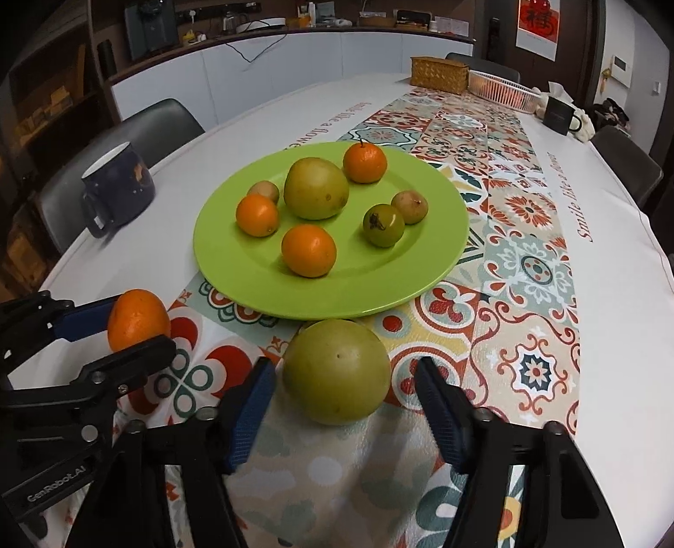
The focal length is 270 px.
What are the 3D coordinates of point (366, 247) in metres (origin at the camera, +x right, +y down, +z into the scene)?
(0.021, -0.019, 0.189)

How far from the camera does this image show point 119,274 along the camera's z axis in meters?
0.201

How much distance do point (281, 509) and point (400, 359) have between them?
10.4 centimetres

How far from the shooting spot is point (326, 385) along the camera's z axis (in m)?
0.097

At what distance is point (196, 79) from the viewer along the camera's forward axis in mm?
730

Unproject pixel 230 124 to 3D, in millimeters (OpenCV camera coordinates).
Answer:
(-214, -301, 448)

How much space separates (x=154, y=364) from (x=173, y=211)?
0.696ft

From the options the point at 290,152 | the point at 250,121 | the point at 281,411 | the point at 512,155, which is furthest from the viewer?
the point at 250,121

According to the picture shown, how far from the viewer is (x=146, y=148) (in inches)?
14.81

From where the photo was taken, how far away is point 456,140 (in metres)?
0.333

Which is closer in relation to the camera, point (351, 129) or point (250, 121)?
point (351, 129)

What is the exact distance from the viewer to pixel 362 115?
407 mm

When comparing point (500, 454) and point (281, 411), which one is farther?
point (281, 411)

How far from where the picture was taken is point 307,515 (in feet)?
0.291

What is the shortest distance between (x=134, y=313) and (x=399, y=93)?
69.2cm

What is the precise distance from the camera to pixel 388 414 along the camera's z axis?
122 millimetres

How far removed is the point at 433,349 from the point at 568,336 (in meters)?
0.111
